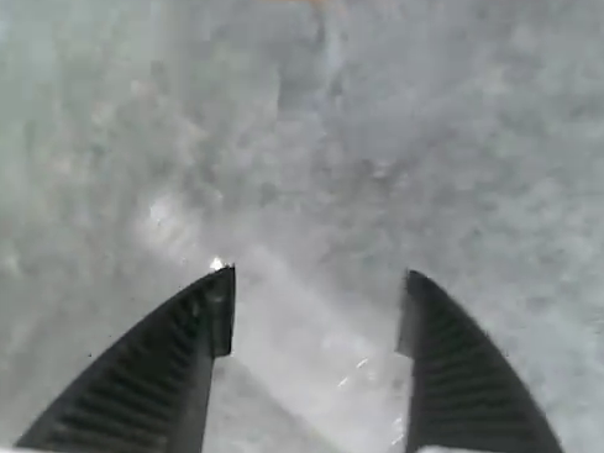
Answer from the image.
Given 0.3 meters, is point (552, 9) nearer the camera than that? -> Yes.
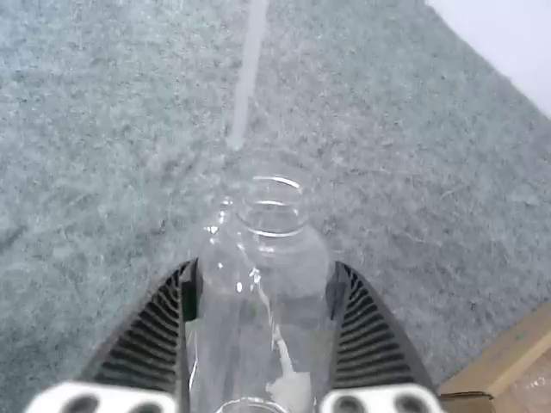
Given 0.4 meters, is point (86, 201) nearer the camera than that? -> Yes.
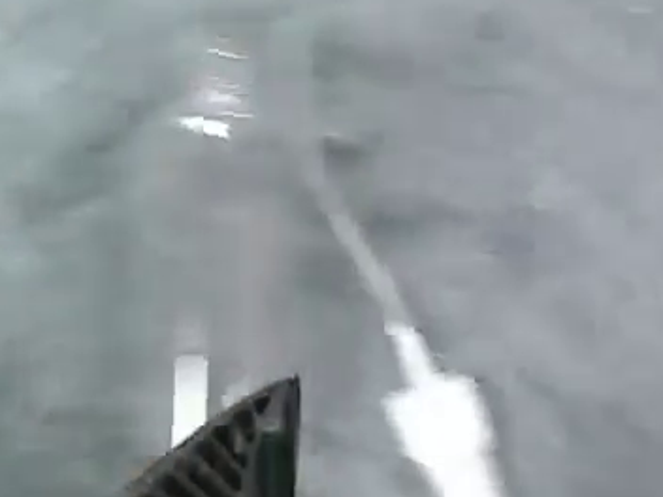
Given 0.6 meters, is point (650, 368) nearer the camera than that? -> Yes.
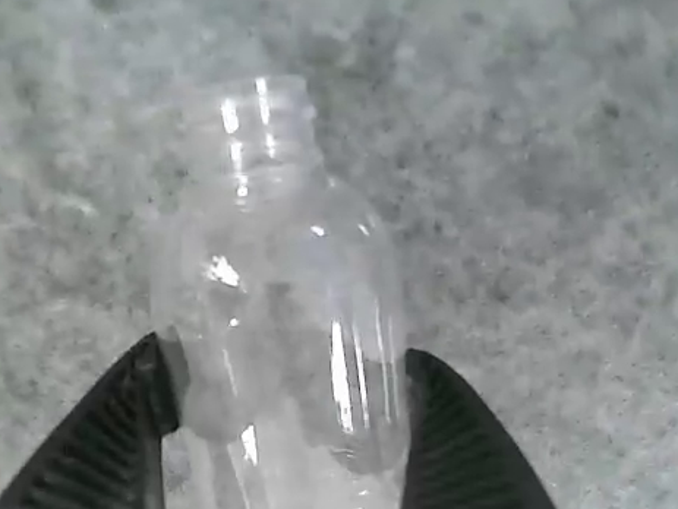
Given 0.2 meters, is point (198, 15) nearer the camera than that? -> Yes.
